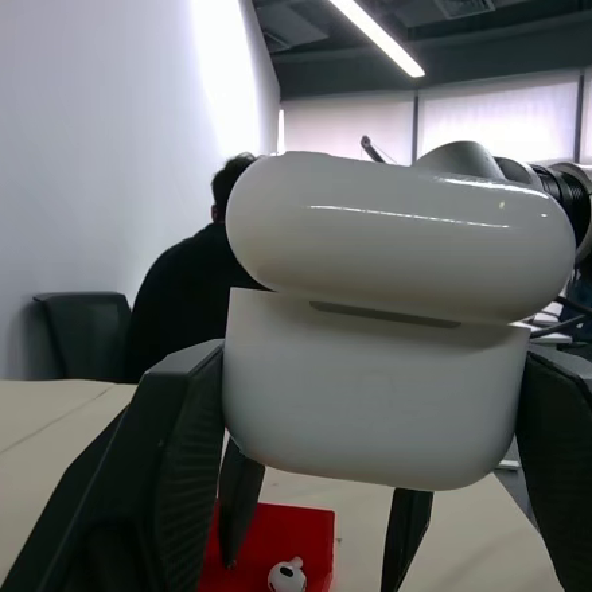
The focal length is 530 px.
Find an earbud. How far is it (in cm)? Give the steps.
Location: (288, 584)
Edge pixels: (270, 584), (304, 576)
Size in pixels = sqrt((304 - 270)**2 + (584 - 576)**2) = 35 px
Real size ~ 1.7 cm
Depth = focal length * real size / size in pixels = 530 * 1.7 / 35 = 25.7 cm
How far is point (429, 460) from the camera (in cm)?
8.6
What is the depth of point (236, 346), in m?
0.089
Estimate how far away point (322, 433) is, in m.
0.087
